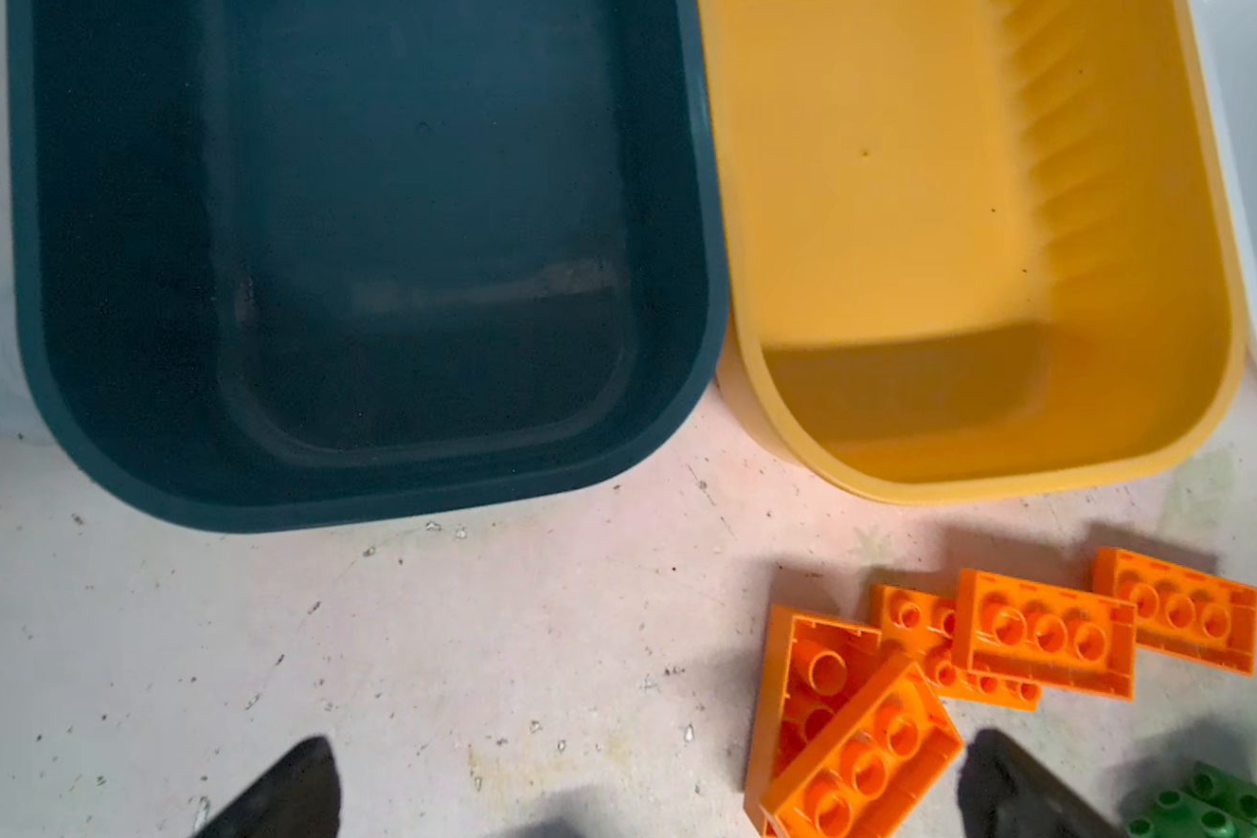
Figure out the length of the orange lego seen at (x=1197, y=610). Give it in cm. 6.8
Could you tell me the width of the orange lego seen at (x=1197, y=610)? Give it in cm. 3.2
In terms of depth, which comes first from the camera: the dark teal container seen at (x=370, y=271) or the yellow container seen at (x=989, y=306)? dark teal container
